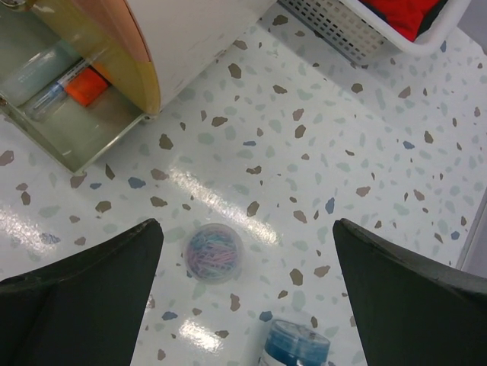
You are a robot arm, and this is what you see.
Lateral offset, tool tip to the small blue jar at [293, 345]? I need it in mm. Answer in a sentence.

To line the gripper up with the small blue jar at [293, 345], it needs to move 44 mm right.

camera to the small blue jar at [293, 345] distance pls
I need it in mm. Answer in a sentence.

Seen from the camera, the small blue jar at [293, 345] lies at a depth of 292 mm.

